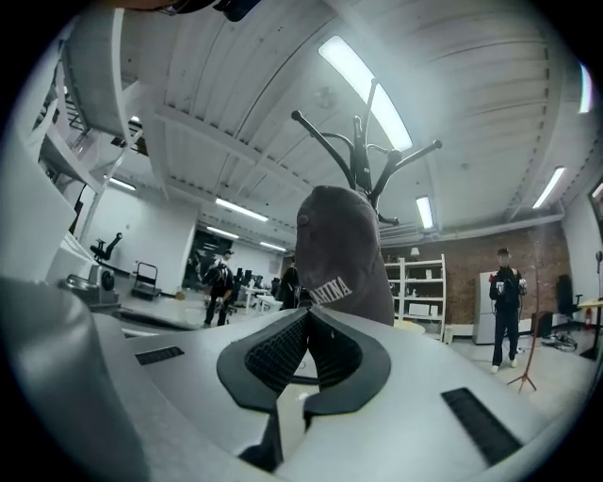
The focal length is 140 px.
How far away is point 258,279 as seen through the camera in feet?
12.845

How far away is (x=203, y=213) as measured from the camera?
12.974 ft

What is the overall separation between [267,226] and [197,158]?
101.84 inches

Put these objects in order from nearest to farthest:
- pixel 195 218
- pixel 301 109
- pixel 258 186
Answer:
pixel 301 109
pixel 258 186
pixel 195 218

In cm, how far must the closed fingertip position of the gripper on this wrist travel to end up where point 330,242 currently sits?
10.5

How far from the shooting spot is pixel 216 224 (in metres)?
4.206

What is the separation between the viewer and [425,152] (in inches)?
9.06

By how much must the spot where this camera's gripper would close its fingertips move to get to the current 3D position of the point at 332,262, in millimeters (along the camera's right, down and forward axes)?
(40, -26, 76)

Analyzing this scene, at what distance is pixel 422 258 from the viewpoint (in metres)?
2.926

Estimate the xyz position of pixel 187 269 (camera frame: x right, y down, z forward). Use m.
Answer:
(-4.462, 1.061, 4.301)

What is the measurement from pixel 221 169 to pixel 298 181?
144.7cm

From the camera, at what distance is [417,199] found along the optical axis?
1.729 meters

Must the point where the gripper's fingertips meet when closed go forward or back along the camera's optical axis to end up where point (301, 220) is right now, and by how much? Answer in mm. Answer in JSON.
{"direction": "forward", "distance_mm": 101}

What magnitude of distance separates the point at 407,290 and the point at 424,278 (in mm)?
481

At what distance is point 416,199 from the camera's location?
174.6 centimetres

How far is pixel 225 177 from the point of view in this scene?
2.423 m

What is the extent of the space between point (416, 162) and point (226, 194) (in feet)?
12.181

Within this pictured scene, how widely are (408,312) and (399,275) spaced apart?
0.875m

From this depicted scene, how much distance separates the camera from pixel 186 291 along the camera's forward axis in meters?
4.142

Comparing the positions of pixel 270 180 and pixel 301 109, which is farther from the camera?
pixel 270 180

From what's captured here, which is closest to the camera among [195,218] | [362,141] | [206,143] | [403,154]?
[362,141]

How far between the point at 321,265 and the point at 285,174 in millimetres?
2266

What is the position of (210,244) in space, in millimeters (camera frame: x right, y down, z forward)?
(-3541, 113, 4622)

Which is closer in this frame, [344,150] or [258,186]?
[344,150]

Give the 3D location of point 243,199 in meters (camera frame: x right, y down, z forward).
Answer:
(-1.515, -1.005, 3.142)

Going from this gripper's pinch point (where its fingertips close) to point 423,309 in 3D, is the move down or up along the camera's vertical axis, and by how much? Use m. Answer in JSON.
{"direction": "down", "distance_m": 1.380}

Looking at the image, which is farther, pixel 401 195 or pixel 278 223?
pixel 278 223
